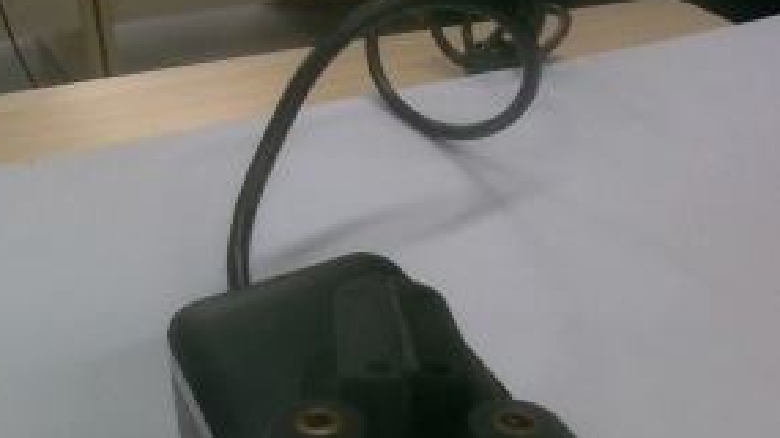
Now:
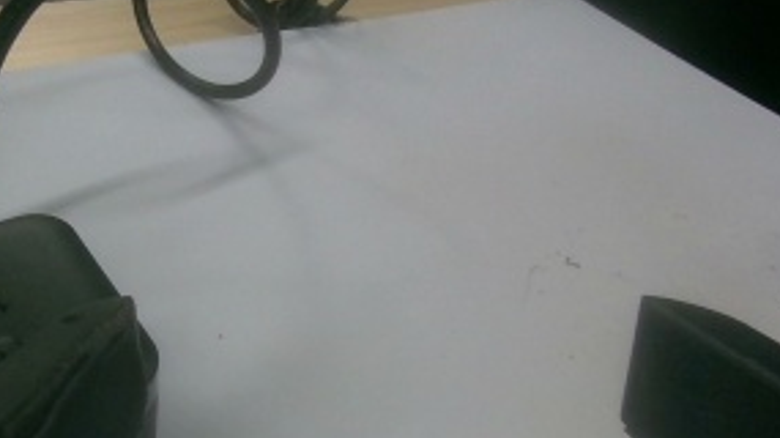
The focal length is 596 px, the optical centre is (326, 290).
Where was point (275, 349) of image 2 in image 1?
[545, 397]
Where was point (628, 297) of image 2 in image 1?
out of view
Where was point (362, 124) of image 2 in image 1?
[595, 164]
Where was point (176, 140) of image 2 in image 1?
[414, 181]
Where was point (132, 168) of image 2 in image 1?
[378, 207]
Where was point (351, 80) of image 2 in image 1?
[575, 119]
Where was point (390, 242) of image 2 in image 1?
[646, 288]
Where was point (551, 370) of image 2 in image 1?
out of view
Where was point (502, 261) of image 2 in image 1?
[777, 314]
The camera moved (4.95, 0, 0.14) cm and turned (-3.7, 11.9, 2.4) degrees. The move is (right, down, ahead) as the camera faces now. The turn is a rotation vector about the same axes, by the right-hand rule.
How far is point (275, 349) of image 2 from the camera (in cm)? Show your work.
In image 1: (545, 397)
Lens distortion: small
With the camera's turn undone = (545, 397) rotated by (3.7, -11.9, -2.4) degrees = (415, 347)
Disparity in x = 415 − 275 = 140 px
Pixels from centre = 415 − 326 = 89 px
Depth = (focal length × move right − pixels from centre × move ahead) / disparity = (596 × 4.95 − 89 × 0.14) / 140 = (2950.2 − 12.46) / 140 = 2937.74 / 140 = 21.0 cm
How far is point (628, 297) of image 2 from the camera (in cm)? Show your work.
In image 1: out of view, so can't triangulate
Depth ≈ 27.3 cm
